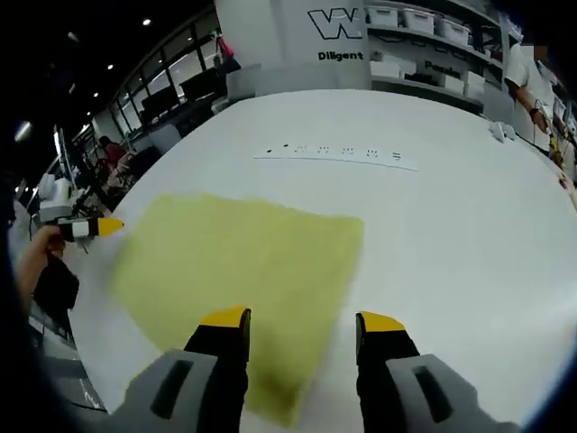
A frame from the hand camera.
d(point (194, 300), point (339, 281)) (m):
0.150
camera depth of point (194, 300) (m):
0.169
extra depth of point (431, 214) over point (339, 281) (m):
0.028
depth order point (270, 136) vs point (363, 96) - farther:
point (363, 96)
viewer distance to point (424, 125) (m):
0.353
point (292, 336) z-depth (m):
0.137
